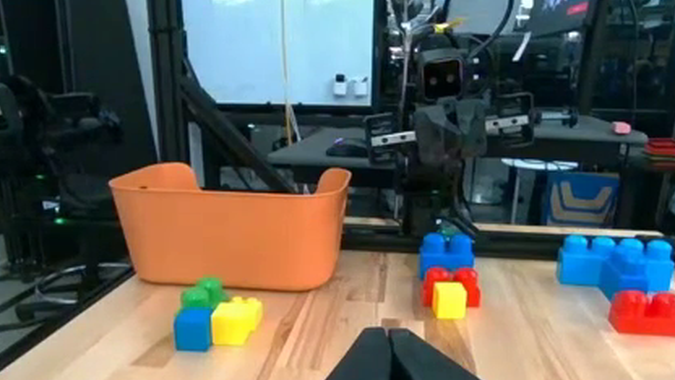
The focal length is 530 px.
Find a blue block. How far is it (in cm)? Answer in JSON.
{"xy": [193, 340], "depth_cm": 48.0}
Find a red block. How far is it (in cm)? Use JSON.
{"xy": [641, 315], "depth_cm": 52.7}
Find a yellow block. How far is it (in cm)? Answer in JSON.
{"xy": [450, 291], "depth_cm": 55.9}
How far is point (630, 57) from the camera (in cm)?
354.9
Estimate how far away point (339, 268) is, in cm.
69.6
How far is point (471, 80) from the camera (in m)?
0.581
